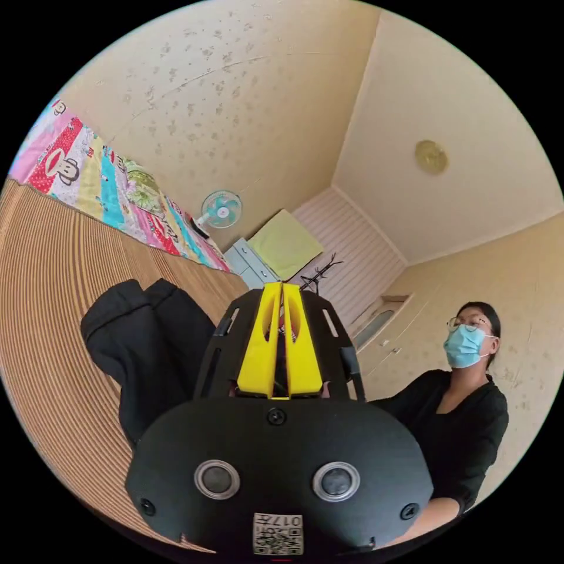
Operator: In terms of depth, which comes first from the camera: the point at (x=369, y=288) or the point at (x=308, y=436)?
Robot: The point at (x=308, y=436)
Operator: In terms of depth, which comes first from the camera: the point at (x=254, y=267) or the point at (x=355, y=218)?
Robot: The point at (x=254, y=267)
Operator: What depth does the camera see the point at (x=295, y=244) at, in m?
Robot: About 2.97 meters
